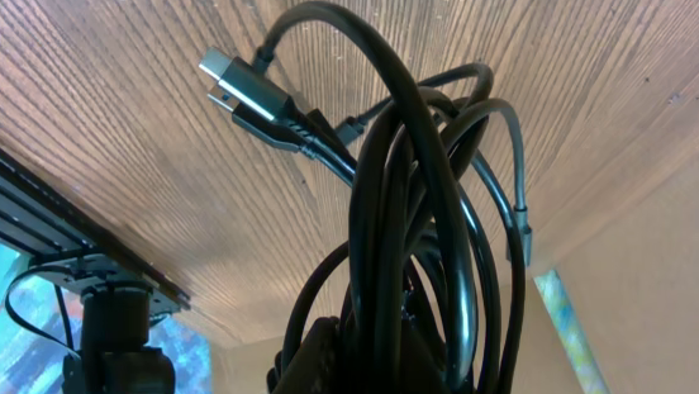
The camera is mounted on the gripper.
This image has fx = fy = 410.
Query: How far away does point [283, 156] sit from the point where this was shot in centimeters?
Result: 36.0 centimetres
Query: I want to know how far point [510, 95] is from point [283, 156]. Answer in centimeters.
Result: 20.4 centimetres
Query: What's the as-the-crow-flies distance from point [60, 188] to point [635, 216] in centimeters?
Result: 81.0 centimetres
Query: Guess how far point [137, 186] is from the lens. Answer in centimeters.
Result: 35.5 centimetres
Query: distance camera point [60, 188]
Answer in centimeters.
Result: 33.7 centimetres
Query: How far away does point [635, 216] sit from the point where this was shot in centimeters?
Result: 68.9 centimetres
